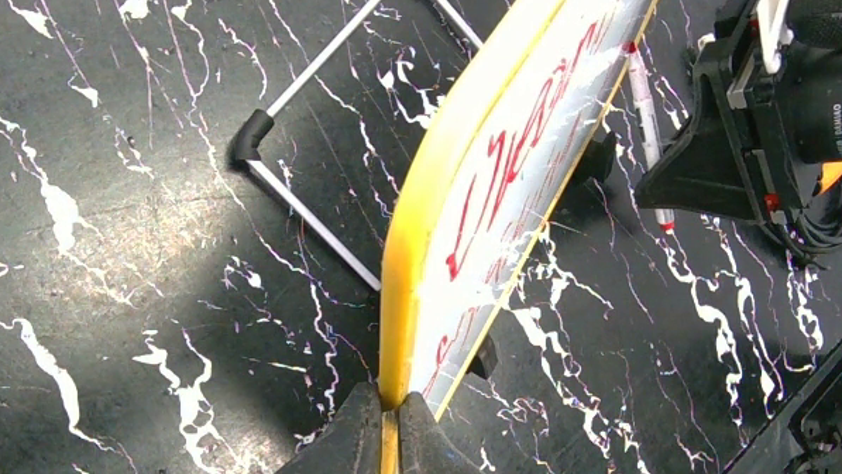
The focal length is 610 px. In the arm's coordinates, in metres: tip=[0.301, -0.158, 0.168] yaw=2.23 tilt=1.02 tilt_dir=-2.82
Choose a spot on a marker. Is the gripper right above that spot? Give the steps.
Marker: pixel (648, 129)
Going straight down, the gripper lands at: (236, 380)
Offset right in the image ≈ 0.228 m
Offset up in the image ≈ 0.145 m
Image right, in the arm's axes = (cos(yaw), sin(yaw)) = (cos(2.23), sin(2.23)) = (-0.612, 0.790)
Image up, in the arm's axes = (-sin(yaw), cos(yaw)) = (-0.790, -0.612)
Move = offset right · image right + offset up · image up = 0.228 · (-0.612, 0.790) + 0.145 · (-0.790, -0.612) = (-0.254, 0.091) m
Target = tip + move = (0.301, -0.158) + (-0.254, 0.091) = (0.047, -0.067) m
Distance to move = √((-0.254)² + 0.091²) = 0.270 m
Lined up (within 0.02 m)? 0.270 ≥ 0.02, so no
